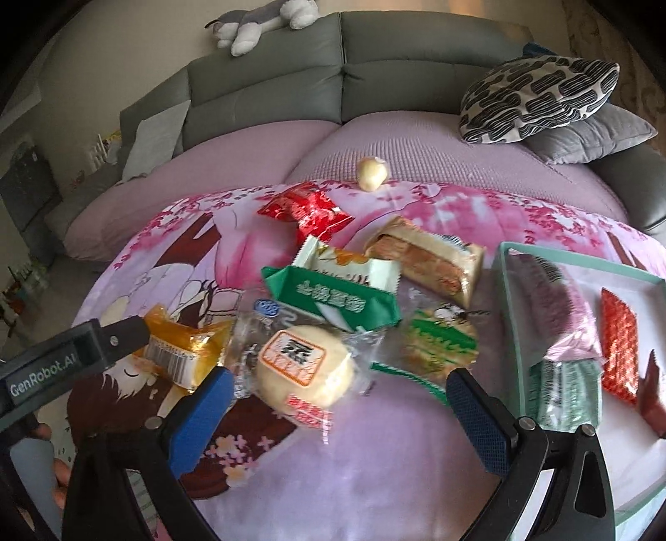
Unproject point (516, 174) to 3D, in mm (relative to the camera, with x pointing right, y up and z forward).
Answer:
(289, 194, 307)

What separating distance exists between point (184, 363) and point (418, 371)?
0.146m

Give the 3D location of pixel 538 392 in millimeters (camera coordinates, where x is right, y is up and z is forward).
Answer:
(116, -57, 106)

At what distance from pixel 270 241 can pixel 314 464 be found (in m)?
0.213

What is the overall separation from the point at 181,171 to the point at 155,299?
0.619 metres

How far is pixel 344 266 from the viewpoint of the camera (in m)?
0.195

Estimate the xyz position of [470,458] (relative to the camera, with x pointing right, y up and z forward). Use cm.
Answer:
(7.8, -9.7, 11.3)

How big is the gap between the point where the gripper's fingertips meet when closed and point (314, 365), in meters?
0.013

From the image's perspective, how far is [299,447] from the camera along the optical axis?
5.33 inches

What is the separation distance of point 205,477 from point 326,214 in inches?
9.79

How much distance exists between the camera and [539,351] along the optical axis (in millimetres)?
120

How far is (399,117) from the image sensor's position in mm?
579

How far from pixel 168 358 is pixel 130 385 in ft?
0.314

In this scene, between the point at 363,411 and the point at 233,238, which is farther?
the point at 233,238

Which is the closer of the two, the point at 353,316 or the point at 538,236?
the point at 353,316

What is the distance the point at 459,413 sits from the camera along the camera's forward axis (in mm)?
88

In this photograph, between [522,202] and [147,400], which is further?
[522,202]

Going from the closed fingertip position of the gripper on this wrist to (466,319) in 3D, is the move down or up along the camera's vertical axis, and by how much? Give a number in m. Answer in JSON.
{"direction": "up", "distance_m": 0.020}

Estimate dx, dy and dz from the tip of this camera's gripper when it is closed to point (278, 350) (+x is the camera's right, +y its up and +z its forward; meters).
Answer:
(-0.033, 0.006, 0.004)

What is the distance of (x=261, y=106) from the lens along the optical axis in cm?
75.3

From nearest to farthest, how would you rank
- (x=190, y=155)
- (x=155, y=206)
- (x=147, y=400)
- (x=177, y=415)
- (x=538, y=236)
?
(x=177, y=415)
(x=147, y=400)
(x=538, y=236)
(x=155, y=206)
(x=190, y=155)

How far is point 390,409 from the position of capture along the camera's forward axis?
0.470ft

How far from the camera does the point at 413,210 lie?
26.9 centimetres

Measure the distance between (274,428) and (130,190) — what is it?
104.3 centimetres

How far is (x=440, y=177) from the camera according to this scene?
332 millimetres

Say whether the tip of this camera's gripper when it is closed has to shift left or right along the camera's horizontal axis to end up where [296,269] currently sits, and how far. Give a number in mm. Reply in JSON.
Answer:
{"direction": "left", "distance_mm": 25}

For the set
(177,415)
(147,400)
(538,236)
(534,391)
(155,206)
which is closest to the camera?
(177,415)
